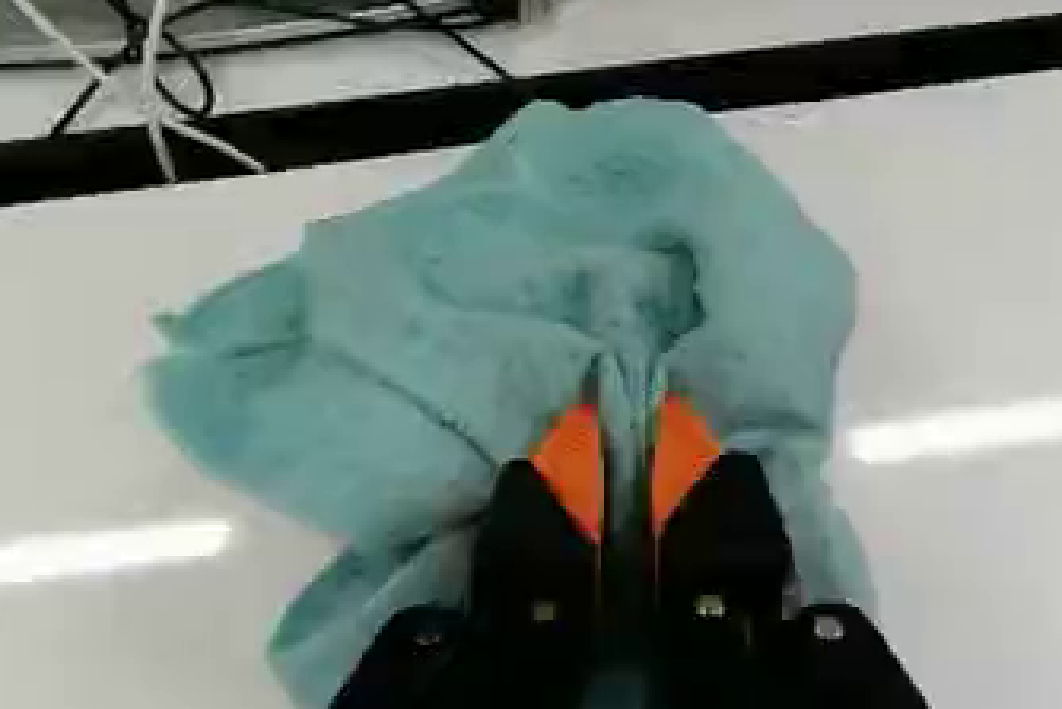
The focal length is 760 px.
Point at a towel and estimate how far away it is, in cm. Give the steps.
Pixel: (615, 259)
Edge pixels: (193, 456), (850, 320)
Size in the image = √((850 - 193)² + (456 - 320)²) = 671 px
Actual size ≈ 18.7 cm
Depth = focal length · actual size / size in the image = 760 · 18.7 / 671 = 21.2 cm
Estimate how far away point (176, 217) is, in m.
0.259
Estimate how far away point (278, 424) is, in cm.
20.8
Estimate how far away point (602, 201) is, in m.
0.232
